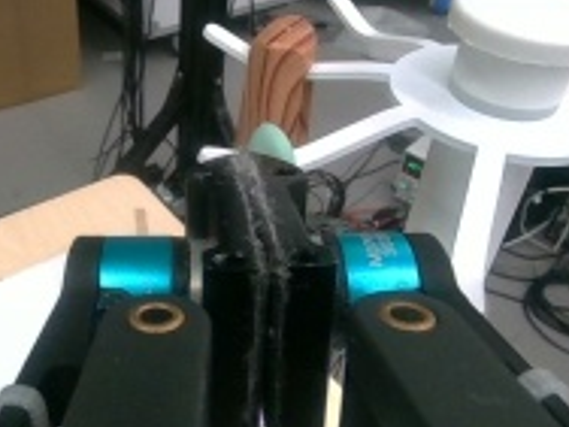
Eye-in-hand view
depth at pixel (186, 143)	155.7 centimetres.
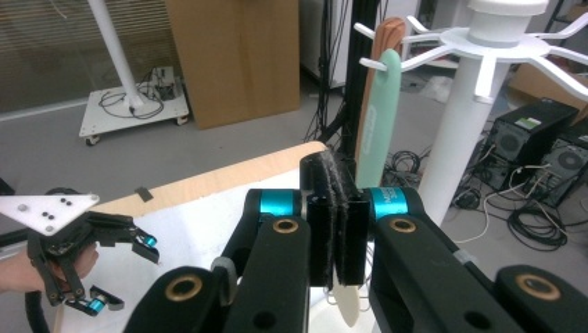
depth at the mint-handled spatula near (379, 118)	12.9 centimetres.
